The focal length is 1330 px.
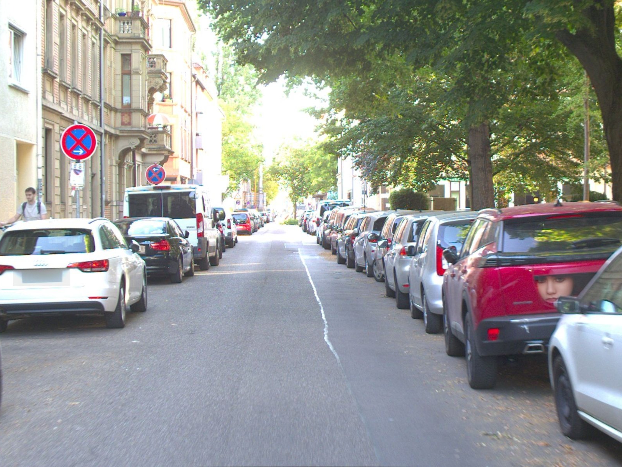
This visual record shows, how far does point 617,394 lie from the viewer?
7874 millimetres

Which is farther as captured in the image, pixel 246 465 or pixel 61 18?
pixel 61 18

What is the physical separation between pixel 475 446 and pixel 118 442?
93.8 inches

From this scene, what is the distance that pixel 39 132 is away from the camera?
109ft

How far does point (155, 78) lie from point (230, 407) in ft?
144

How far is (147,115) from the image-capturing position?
51568mm

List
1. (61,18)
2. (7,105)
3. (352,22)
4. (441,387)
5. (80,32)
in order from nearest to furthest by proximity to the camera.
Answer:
(441,387) < (7,105) < (352,22) < (61,18) < (80,32)

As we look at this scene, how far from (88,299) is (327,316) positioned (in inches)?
165

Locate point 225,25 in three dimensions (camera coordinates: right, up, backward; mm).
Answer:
(-2053, 4961, -32014)

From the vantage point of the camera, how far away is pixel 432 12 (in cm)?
3154

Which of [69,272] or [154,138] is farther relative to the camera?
[154,138]

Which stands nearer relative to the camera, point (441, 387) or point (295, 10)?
point (441, 387)

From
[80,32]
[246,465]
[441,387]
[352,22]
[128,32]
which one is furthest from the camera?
[128,32]

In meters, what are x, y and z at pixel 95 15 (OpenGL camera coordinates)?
(-6.96, 7.00, -43.01)

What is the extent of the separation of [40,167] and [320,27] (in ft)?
31.1

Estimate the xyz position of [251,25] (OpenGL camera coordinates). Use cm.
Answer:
(-142, 493, -3181)

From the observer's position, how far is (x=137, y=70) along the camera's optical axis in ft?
170

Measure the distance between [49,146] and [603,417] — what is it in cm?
2760

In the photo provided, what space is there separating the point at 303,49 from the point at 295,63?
150 centimetres

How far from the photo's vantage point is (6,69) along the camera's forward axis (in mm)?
29563

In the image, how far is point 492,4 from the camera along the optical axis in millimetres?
27137

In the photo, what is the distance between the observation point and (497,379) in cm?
1128

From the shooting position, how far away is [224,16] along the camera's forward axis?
3186cm
